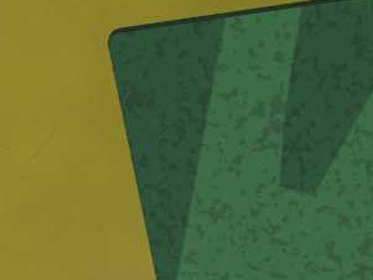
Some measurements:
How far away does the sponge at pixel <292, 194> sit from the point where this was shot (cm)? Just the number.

11.0

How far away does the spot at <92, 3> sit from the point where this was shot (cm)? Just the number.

13.8

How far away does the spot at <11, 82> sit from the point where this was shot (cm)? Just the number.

14.7

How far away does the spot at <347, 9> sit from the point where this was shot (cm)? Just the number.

10.0

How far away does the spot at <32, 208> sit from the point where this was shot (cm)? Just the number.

15.4

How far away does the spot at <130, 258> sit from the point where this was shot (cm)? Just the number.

15.1

